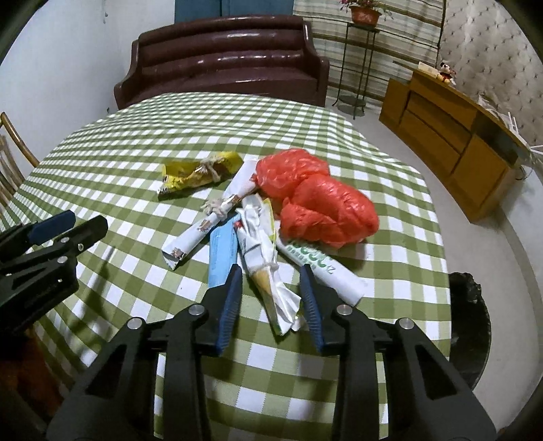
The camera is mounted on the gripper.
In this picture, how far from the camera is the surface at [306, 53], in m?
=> 1.559 metres
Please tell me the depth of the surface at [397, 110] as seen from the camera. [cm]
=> 144.4 centimetres
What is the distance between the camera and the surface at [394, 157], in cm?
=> 131.3 centimetres
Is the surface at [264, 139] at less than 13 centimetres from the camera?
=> no
